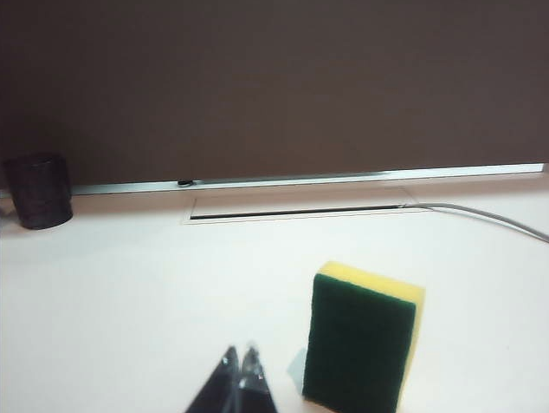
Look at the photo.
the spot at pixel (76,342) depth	0.37 metres
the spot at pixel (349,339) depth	0.27 metres
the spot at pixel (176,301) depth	0.42 metres
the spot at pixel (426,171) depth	0.78 metres
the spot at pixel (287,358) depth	0.34 metres
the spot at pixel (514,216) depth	0.60 metres
